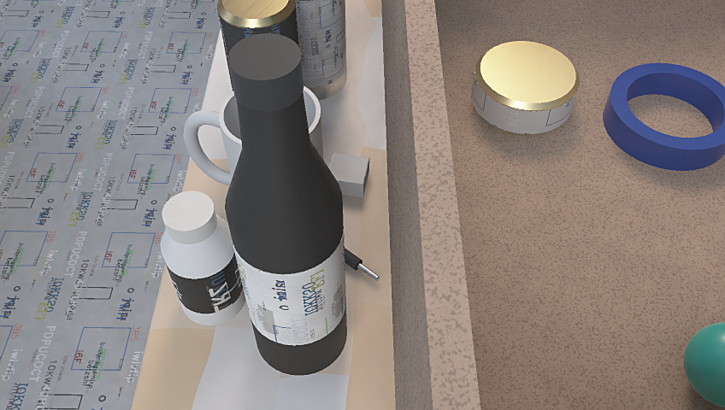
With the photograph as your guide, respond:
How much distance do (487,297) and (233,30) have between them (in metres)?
0.248

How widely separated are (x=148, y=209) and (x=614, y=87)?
134.9 cm

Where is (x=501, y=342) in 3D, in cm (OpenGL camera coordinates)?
(9.0, -8.9, -46.6)

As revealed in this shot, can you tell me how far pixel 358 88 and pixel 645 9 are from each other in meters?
0.299

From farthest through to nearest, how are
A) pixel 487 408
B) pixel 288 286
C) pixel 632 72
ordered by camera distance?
pixel 632 72 > pixel 487 408 > pixel 288 286

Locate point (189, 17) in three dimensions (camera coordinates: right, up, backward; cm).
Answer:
(-53.2, 57.7, -220.2)

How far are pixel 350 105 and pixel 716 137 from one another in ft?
0.951

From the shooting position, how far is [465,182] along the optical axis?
1.814ft

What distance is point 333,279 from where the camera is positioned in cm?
39.1

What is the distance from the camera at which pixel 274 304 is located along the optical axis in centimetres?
38.9

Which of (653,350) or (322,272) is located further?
(653,350)

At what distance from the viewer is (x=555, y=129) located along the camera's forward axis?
0.590 metres

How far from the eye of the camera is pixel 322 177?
0.345 meters

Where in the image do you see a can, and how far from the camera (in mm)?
(524, 87), 570 mm

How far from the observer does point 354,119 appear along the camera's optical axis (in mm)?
602

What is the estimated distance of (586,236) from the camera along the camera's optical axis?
1.707 feet

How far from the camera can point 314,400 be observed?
444mm
